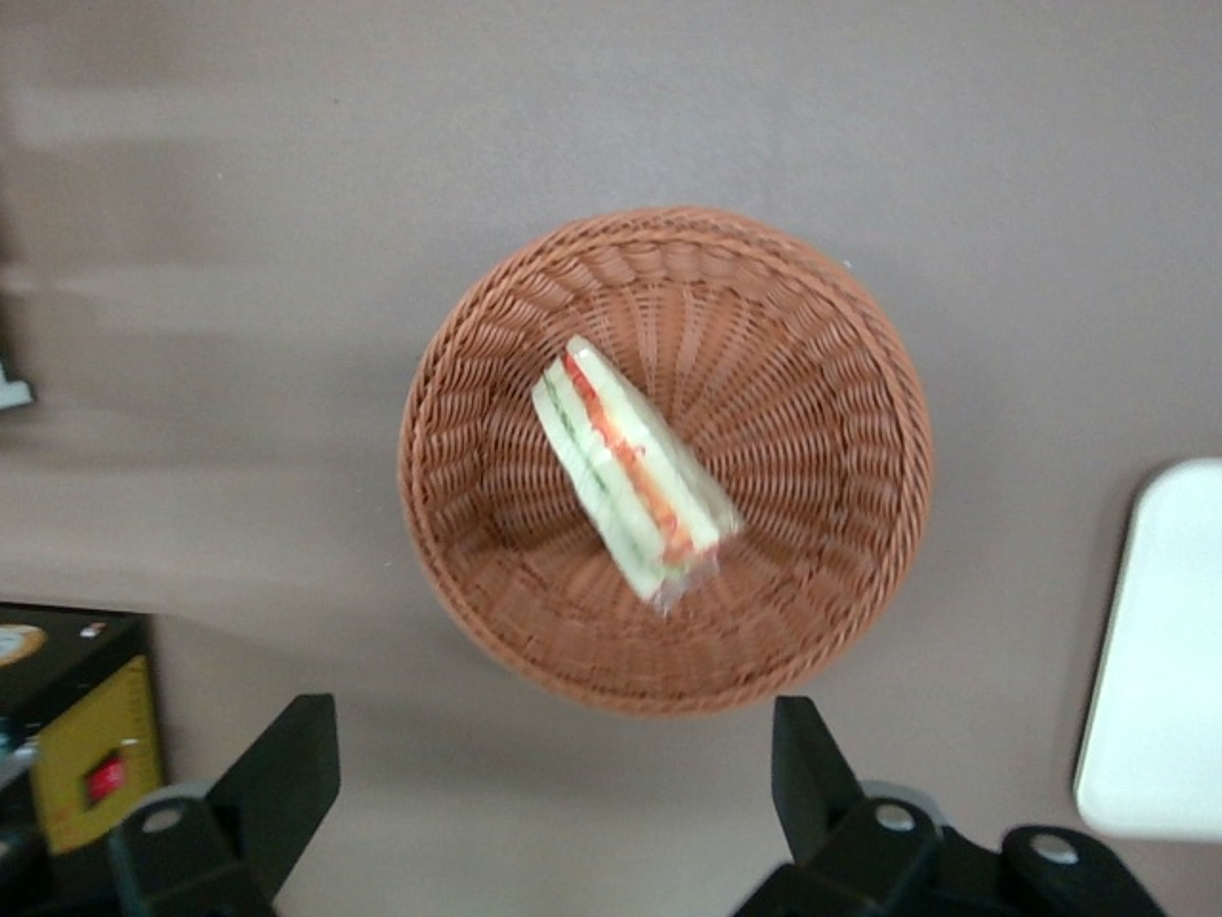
Input: 12 centimetres wide hole, the basket pass or not
(Y/N)
Output: N
Input: Could you tell me how far apart the tray at pixel [1156, 667] and the basket at pixel [842, 363] really are in centimetres? Digits only.
Output: 30.4
